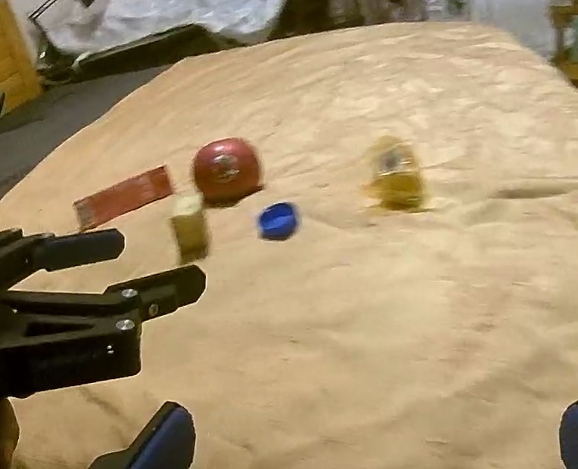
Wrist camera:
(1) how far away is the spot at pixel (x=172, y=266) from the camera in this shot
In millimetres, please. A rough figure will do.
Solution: 432 millimetres.
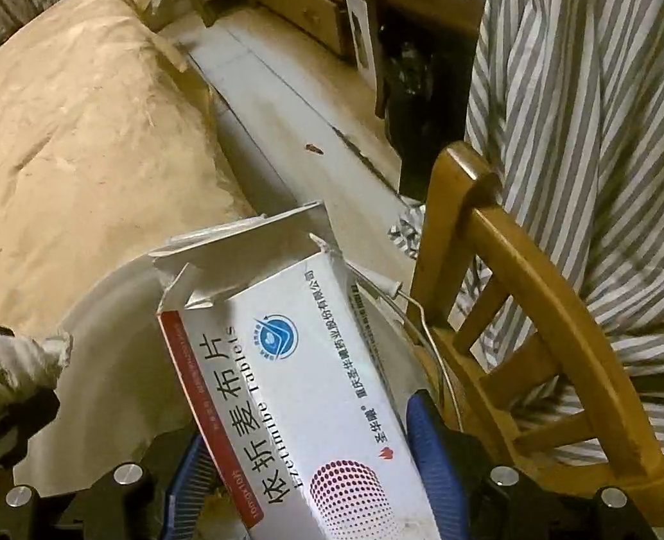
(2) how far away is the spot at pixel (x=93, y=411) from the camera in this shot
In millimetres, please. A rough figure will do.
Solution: 229 millimetres.
